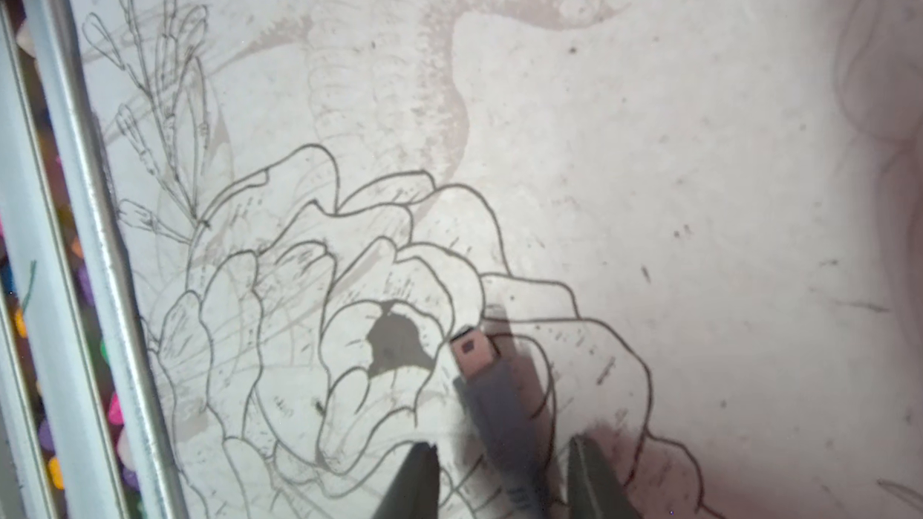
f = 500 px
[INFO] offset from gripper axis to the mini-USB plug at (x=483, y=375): Left 0.4 centimetres, up 1.4 centimetres
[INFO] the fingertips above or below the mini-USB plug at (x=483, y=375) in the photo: Below
